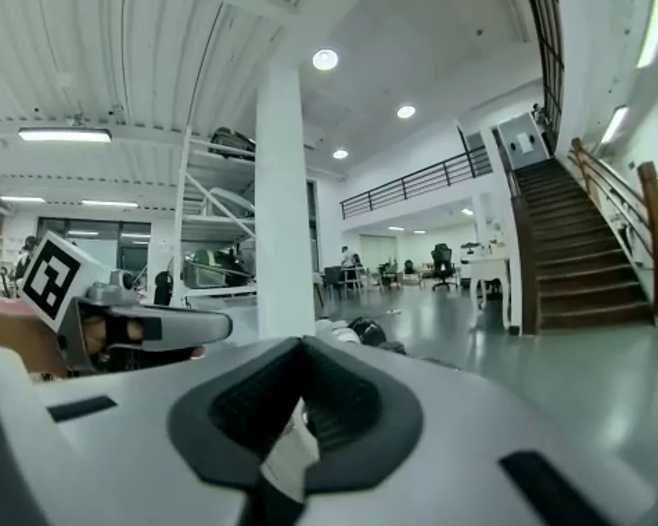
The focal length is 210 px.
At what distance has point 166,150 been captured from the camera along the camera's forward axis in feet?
7.25

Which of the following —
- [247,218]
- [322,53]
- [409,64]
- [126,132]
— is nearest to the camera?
[247,218]

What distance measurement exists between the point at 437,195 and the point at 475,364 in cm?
550.9

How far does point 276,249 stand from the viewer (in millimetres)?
1064

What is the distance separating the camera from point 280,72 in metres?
1.11

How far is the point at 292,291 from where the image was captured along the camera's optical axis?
1108 mm

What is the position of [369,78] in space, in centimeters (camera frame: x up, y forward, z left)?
(459.0, 406.9, -117.8)

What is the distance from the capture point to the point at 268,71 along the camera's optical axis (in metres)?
1.08

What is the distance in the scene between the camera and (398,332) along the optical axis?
94.91 inches

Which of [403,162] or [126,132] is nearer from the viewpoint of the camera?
[126,132]

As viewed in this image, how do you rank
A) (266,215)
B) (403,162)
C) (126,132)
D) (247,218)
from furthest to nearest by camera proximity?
1. (403,162)
2. (126,132)
3. (247,218)
4. (266,215)

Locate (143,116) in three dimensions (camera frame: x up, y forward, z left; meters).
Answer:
(1.620, 1.449, 2.091)

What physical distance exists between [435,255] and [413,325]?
3.09 m

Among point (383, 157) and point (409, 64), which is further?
point (383, 157)

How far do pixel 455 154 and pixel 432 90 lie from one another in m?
2.01

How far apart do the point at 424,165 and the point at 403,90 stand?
238.3 cm

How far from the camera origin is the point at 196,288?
1.06 meters

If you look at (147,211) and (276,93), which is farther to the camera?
(147,211)

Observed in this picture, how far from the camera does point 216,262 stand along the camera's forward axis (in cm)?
113.0

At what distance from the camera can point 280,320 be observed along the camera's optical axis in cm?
106.1

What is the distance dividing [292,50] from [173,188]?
12.615 feet

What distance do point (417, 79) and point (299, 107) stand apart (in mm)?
5451

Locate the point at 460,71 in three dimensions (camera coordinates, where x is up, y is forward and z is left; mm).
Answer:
(4814, 3730, -3705)
